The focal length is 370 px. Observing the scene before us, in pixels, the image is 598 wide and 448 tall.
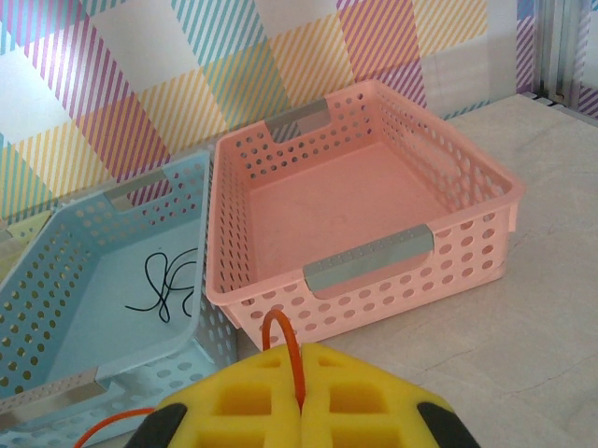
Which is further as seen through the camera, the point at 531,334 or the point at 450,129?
the point at 450,129

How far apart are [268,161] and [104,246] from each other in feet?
0.80

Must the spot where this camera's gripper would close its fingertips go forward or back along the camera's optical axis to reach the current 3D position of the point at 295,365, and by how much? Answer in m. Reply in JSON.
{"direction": "back", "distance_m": 0.018}

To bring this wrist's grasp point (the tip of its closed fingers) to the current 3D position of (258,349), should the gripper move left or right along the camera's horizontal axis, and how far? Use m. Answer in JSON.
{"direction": "left", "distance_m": 0.030}

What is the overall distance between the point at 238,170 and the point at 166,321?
0.691ft

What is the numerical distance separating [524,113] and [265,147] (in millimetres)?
314

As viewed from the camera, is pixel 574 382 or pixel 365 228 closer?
pixel 574 382

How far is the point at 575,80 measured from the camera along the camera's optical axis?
1.539 feet

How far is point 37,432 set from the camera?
24.3 centimetres

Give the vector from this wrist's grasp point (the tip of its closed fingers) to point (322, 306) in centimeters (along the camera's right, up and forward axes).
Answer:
(1.8, -2.0, 15.7)

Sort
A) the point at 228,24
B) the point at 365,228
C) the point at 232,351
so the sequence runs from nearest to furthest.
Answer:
the point at 232,351
the point at 365,228
the point at 228,24

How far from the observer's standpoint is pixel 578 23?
0.43m

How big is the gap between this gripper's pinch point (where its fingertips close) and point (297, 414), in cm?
3.2

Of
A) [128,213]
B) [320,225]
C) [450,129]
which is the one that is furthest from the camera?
[128,213]

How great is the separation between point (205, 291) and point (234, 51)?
0.32 meters

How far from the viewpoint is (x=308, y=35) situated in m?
0.44

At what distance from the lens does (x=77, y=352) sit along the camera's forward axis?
35.7 cm

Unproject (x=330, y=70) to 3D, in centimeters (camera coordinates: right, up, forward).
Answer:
(4.5, 19.5, 46.1)

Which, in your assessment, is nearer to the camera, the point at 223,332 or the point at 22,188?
the point at 223,332

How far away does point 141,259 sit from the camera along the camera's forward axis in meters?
0.46

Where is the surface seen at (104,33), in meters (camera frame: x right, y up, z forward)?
(-0.214, 0.216, 0.408)

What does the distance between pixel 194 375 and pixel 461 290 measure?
0.643 feet

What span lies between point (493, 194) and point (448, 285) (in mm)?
69

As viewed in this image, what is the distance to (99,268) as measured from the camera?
0.47m

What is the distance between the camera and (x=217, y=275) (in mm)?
255

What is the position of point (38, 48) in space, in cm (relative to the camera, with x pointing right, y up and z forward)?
(-28.7, 19.9, 40.8)

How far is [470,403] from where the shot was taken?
0.698 ft
